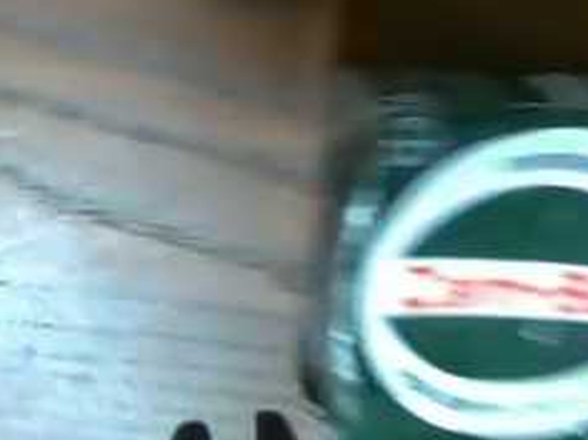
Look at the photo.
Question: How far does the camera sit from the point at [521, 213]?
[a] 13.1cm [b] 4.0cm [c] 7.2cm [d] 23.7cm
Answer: a

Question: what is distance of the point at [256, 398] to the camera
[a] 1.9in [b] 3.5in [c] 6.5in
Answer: c

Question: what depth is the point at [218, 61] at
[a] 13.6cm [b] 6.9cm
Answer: a

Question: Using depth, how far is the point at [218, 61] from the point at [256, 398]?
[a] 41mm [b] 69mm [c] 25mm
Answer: b

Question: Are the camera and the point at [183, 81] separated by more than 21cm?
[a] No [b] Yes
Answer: a

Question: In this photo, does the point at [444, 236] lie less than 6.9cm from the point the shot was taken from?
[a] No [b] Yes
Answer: a

